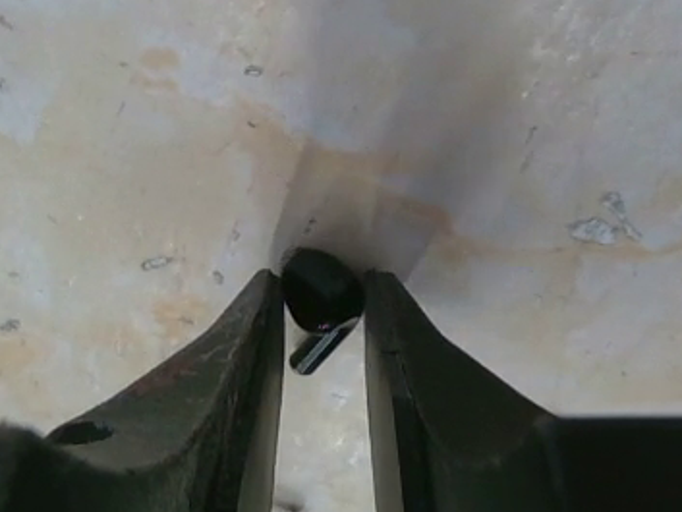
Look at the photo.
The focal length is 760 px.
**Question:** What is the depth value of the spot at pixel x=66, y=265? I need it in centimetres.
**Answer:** 15.8 centimetres.

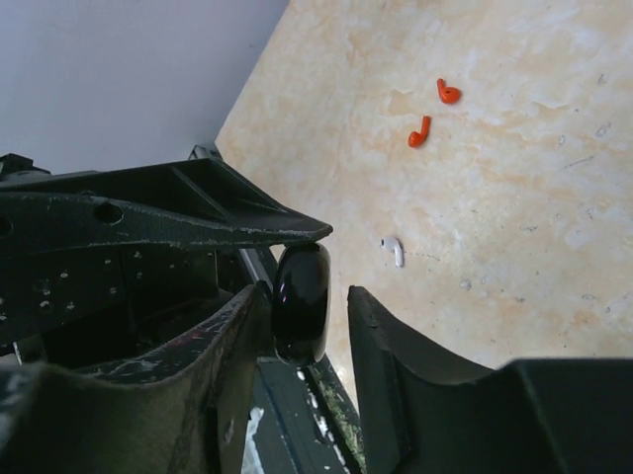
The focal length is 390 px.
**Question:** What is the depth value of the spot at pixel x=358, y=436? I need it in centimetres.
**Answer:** 38.0 centimetres.

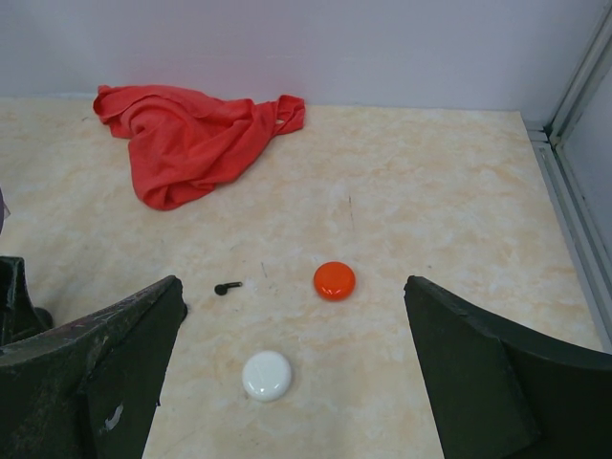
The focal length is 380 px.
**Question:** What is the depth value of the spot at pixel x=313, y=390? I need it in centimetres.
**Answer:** 37.3 centimetres.

